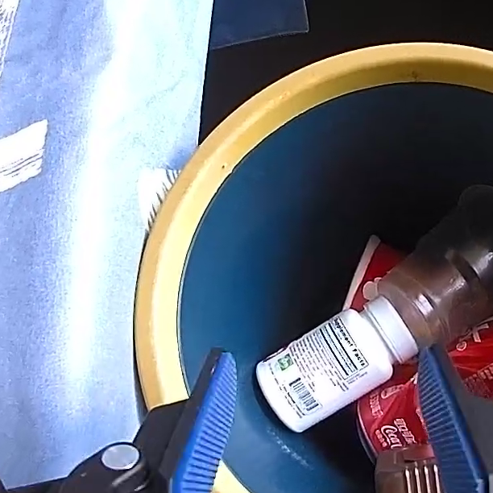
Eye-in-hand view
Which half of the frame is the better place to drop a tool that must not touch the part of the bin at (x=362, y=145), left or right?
Left.
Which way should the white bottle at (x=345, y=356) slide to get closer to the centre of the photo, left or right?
Left.
